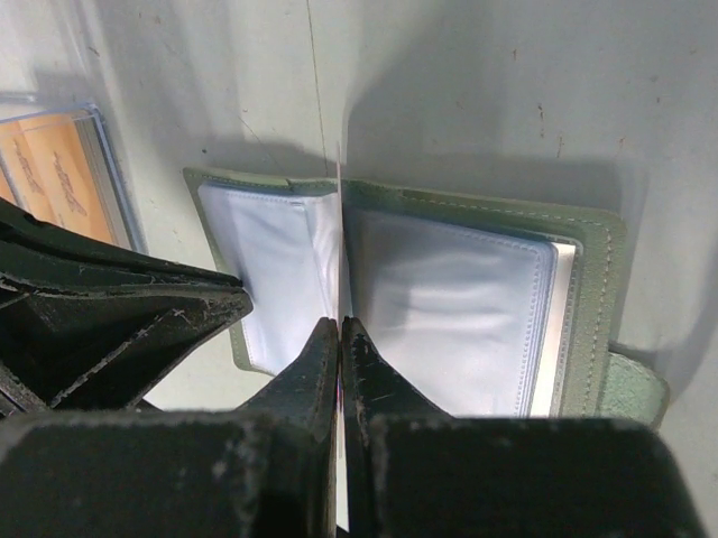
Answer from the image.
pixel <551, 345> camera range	13.7 cm.
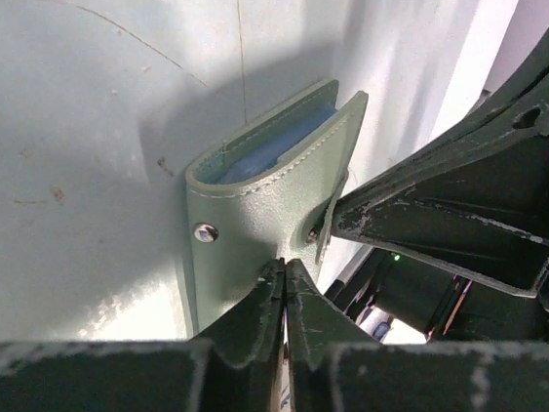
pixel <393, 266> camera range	36.7 cm.
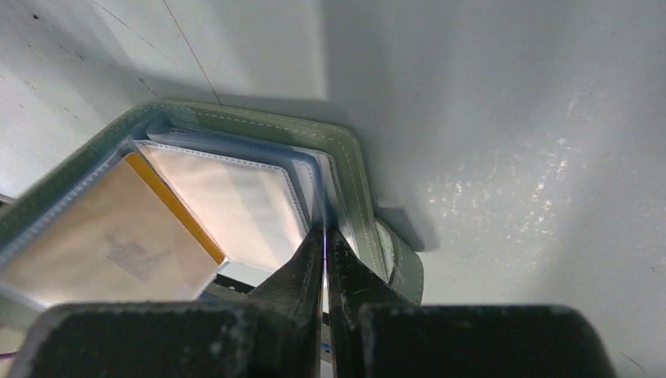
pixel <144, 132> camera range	13.3 cm.
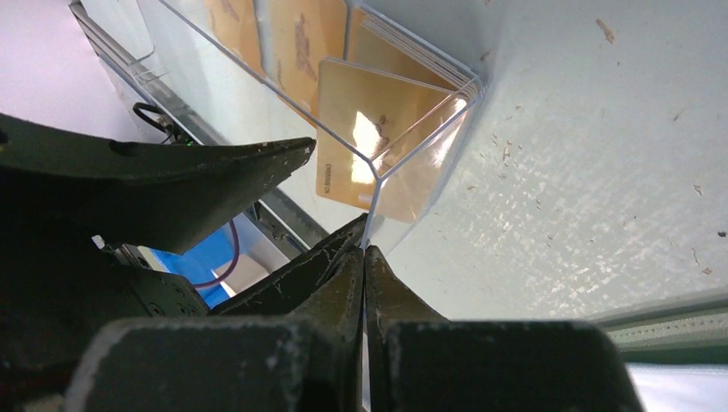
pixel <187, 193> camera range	12.3 cm.
